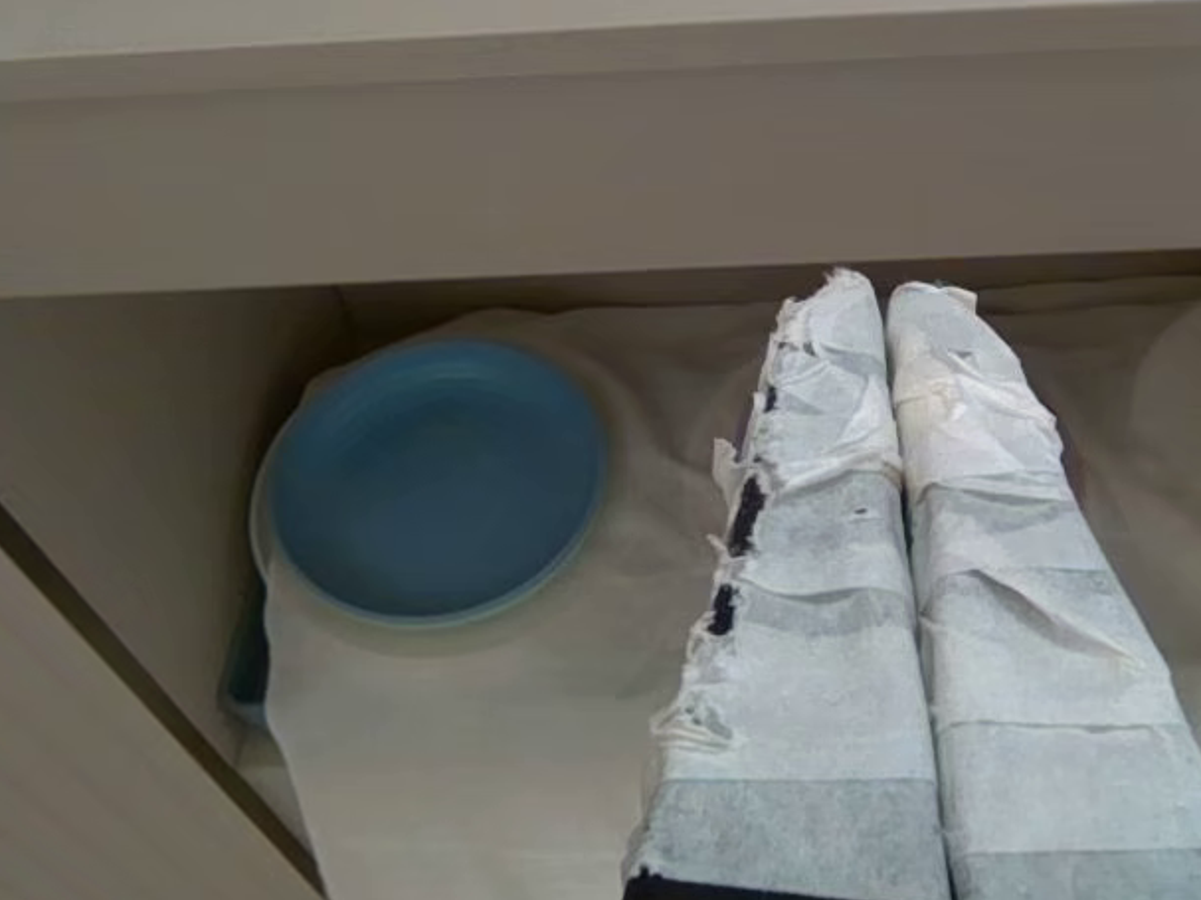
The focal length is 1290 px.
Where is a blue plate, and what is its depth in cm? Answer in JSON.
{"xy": [436, 473], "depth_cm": 79.4}
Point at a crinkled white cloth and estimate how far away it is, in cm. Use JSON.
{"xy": [497, 748], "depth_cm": 71.0}
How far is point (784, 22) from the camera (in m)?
0.352
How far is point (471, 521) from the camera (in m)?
0.774
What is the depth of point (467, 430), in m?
0.815
